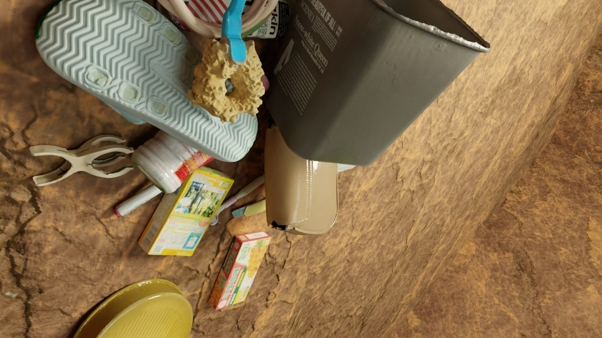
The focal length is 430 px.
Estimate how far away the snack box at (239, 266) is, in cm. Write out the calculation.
Opposite edges: (253, 232), (223, 307)
Actual size ≈ 15.3 cm
Apparent size = √((253 - 223)² + (307 - 232)²) = 81 px
Depth = focal length × actual size / apparent size = 430 × 15.3 / 81 = 81.2 cm
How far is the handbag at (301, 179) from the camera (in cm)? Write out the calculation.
Opposite edges: (277, 126), (277, 229)
Actual size ≈ 16.6 cm
Apparent size = 229 - 126 = 103 px
Depth = focal length × actual size / apparent size = 430 × 16.6 / 103 = 69.3 cm
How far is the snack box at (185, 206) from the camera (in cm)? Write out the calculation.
Opposite edges: (210, 168), (160, 255)
Actual size ≈ 14.6 cm
Apparent size = √((210 - 160)² + (255 - 168)²) = 100 px
Depth = focal length × actual size / apparent size = 430 × 14.6 / 100 = 62.8 cm
